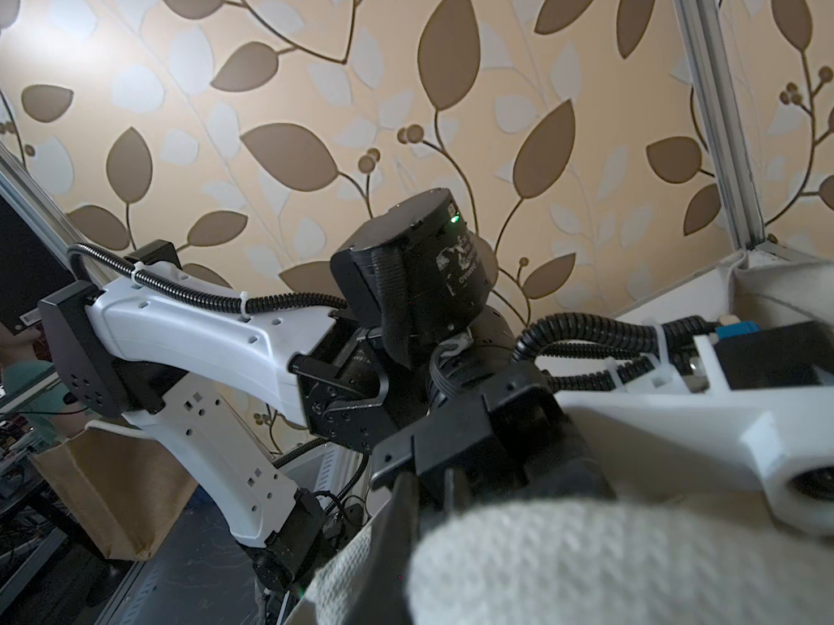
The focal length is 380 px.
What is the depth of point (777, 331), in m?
0.12
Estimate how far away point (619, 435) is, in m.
0.13
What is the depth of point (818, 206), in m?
0.51
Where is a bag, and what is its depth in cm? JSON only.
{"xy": [120, 482], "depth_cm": 68.1}
